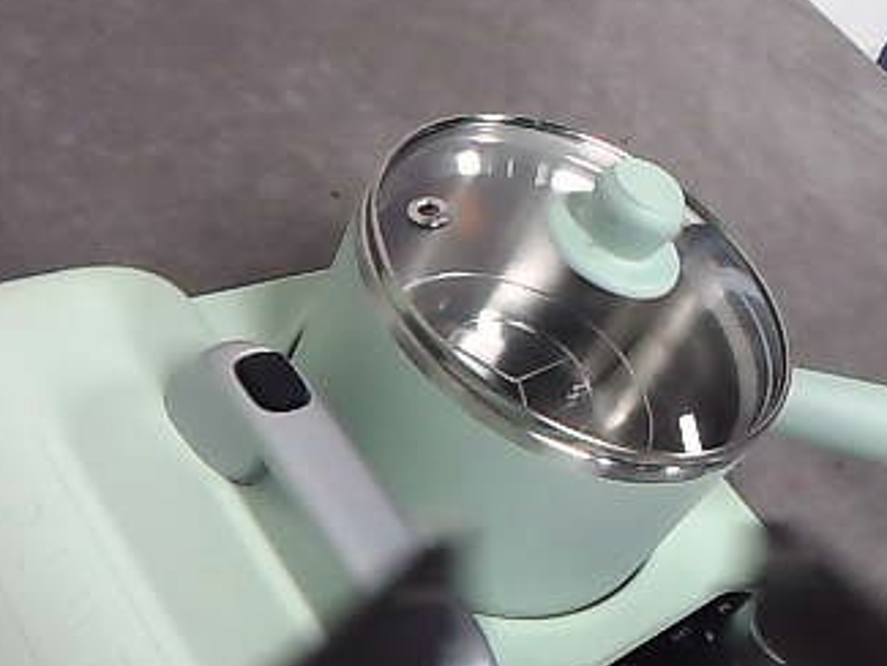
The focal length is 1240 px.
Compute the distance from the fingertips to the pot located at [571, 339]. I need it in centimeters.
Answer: about 29.2 centimetres
